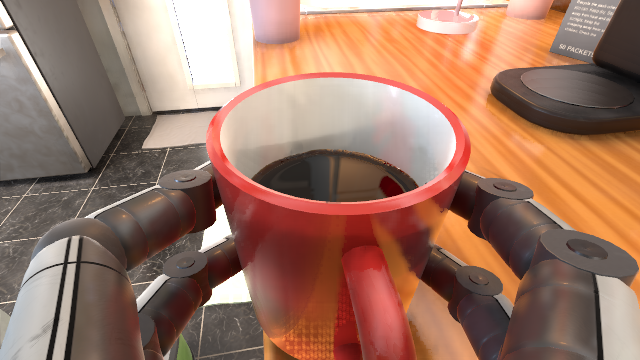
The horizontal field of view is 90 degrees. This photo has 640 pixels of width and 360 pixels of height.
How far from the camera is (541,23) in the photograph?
0.598 metres

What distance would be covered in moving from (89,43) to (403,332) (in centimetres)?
230.2

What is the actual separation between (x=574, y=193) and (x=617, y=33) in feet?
0.776

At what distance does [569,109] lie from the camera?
0.931 ft

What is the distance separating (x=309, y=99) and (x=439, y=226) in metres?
0.073

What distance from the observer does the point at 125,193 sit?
62.89 inches

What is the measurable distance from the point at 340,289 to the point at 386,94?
76 millimetres

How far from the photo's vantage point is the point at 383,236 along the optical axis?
7.8cm

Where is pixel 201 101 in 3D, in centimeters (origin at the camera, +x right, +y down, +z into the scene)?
(-83.5, -55.3, 226.7)

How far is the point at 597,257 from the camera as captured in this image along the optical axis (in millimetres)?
67

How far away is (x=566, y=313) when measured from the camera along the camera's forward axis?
5.3cm

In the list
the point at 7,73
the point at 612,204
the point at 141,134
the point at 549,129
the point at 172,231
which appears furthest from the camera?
the point at 141,134

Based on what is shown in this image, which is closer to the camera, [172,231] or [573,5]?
[172,231]

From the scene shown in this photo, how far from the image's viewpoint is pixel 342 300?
0.315 feet

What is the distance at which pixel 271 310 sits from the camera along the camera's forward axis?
0.115 m

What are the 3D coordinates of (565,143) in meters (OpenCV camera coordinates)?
(0.209, -0.031, 0.274)

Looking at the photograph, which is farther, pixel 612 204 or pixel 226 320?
pixel 226 320

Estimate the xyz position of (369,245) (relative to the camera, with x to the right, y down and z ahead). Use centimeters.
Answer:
(1.2, 1.6, 7.9)

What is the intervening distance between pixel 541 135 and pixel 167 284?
312 millimetres

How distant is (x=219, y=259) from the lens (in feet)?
0.420

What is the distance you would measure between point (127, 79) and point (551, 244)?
248.2cm

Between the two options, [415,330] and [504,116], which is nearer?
[415,330]

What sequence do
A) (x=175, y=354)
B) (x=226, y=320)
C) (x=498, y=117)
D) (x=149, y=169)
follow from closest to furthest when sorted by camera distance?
(x=498, y=117), (x=175, y=354), (x=226, y=320), (x=149, y=169)
